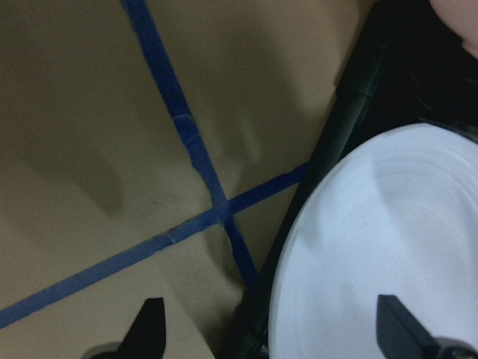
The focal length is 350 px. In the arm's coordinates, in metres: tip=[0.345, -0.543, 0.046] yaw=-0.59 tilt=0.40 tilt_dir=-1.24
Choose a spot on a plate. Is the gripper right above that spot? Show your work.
Plate: pixel (387, 226)
Going straight down, the gripper lands at: (235, 251)
Error right in the image ≈ 0.093 m
Error up in the image ≈ 0.009 m
Image right, in the arm's axes = (cos(yaw), sin(yaw)) = (cos(-0.59), sin(-0.59)) = (0.831, -0.556)
Image up, in the arm's axes = (-sin(yaw), cos(yaw)) = (0.556, 0.831)
Move = error right · image right + error up · image up = 0.093 · (0.831, -0.556) + 0.009 · (0.556, 0.831) = (0.082, -0.044) m
New position = tip + move = (0.345, -0.543) + (0.082, -0.044) = (0.427, -0.587) m
Length of the move = √(0.082² + (-0.044)²) = 0.093 m
Lined up (within 0.02 m)? 0.093 ≥ 0.02, so no
